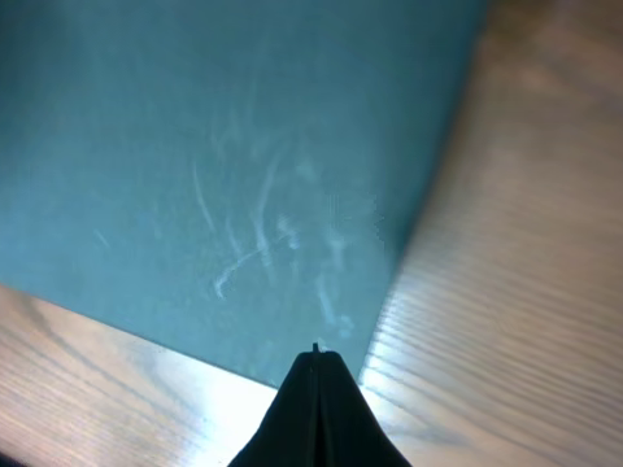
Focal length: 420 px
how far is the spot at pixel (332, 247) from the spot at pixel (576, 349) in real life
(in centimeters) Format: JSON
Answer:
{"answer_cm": 13}
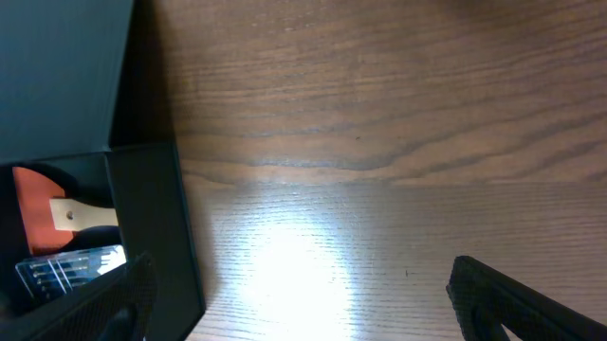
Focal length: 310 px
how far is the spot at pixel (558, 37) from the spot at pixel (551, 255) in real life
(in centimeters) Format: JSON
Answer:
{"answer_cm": 17}
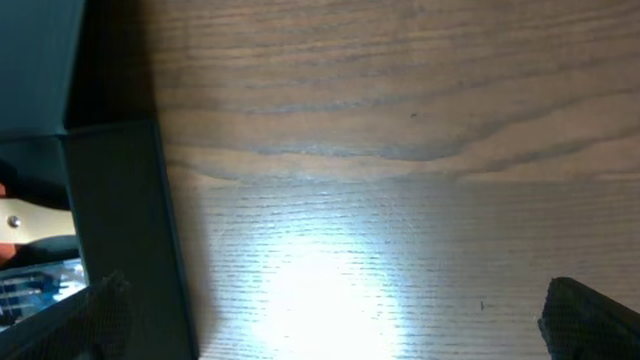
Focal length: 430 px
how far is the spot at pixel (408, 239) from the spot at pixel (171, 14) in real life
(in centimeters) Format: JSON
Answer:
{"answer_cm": 21}
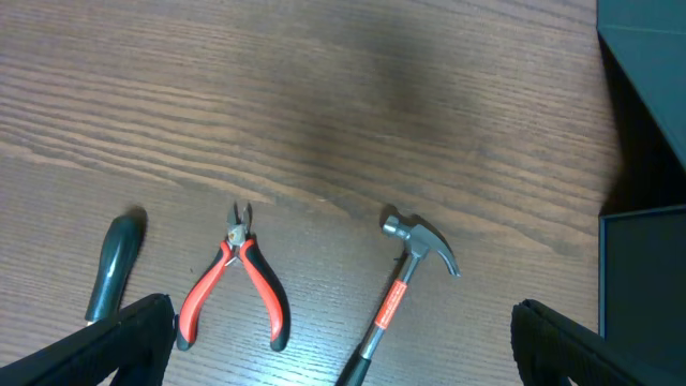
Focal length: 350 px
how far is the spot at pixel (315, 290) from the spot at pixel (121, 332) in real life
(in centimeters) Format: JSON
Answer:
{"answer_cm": 20}
